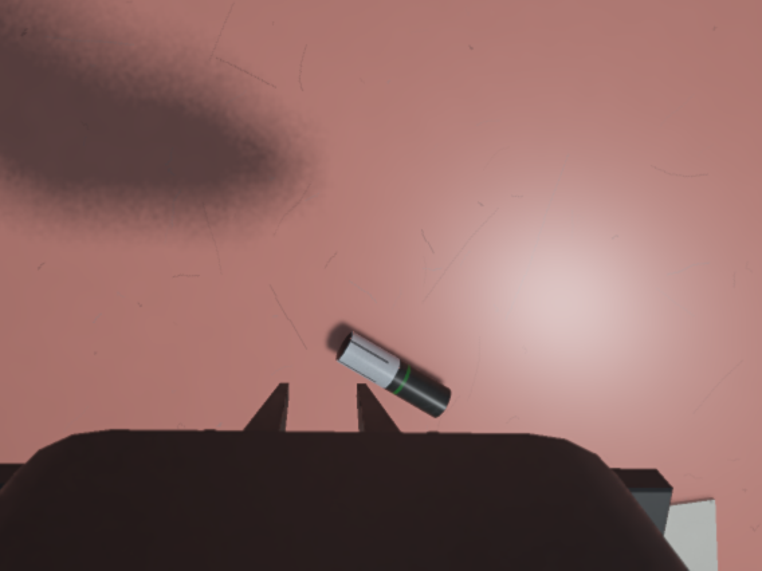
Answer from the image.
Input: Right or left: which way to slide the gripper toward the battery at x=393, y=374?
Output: Right.
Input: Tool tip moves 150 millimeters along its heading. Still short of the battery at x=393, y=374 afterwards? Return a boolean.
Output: False
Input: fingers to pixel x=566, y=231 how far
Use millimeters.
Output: 149 millimeters.
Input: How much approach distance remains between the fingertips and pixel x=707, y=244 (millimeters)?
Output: 107 millimeters.
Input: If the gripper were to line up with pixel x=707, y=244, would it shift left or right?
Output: Right.
